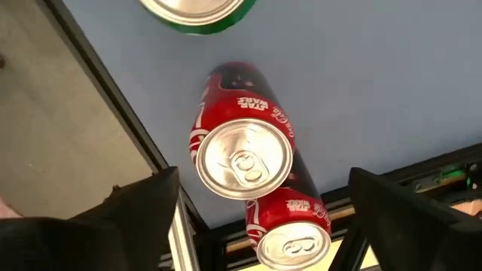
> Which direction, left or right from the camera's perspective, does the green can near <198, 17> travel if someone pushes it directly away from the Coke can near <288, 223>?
left
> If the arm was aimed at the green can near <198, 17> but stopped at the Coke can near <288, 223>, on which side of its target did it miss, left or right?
right
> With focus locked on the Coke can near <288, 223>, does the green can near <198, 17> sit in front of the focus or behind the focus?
in front of the focus
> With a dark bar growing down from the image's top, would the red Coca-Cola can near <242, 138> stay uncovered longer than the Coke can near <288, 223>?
no
